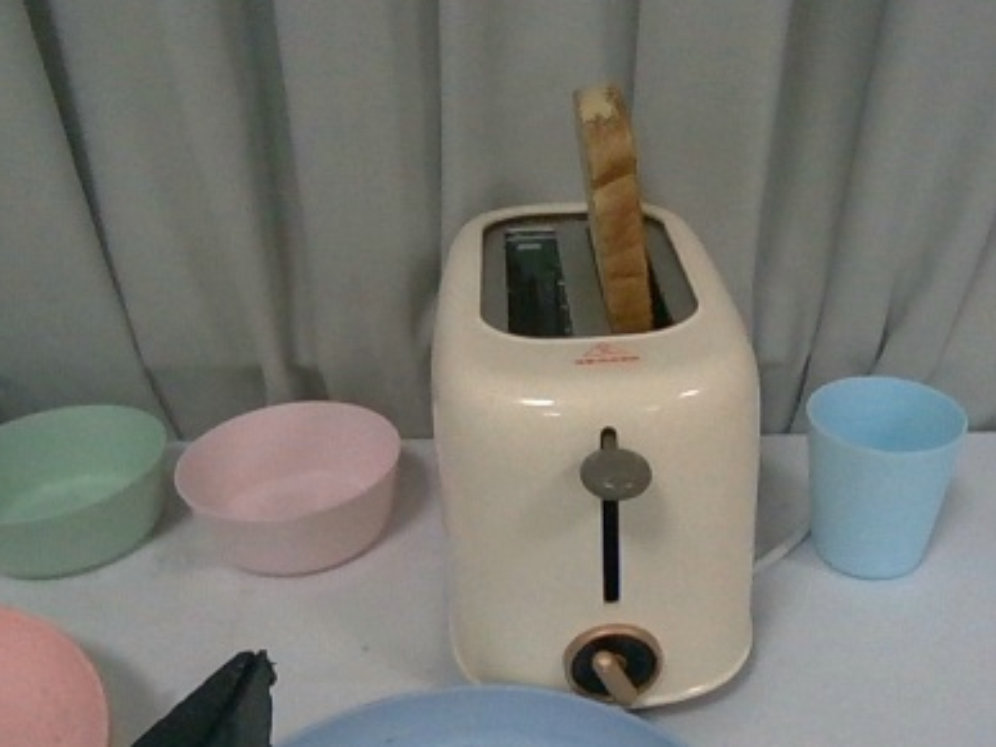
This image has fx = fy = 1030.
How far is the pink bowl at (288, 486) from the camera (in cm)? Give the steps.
Actual size ≈ 11.2 cm
Opposite edges: (178, 487), (394, 487)
Size in the image = 394 - 178 = 216 px
Distance = focal length · actual size / size in the image = 1030 · 11.2 / 216 = 53.4 cm
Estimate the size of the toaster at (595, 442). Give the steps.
Actual size ≈ 18.7 cm
Opposite edges: (595, 270), (595, 696)
Size in the image = 696 - 270 = 426 px
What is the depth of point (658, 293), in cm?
45.0
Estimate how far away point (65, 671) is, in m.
0.433
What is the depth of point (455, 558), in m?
0.410
